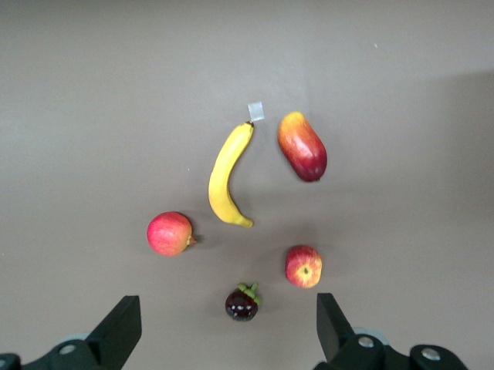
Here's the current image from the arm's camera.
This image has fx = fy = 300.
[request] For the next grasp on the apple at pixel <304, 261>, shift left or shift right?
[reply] Right.
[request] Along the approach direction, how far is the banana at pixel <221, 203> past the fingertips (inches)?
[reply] About 14.3 inches.
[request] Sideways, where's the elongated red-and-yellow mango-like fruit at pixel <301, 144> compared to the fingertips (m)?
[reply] Right: 0.093 metres.
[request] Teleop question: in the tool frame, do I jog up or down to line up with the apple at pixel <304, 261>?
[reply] Down.
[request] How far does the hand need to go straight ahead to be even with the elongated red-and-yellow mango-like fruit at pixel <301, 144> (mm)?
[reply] About 329 millimetres.
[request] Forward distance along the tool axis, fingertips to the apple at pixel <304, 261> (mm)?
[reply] About 340 millimetres.
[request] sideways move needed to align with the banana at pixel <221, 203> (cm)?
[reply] Left: 3.9 centimetres.
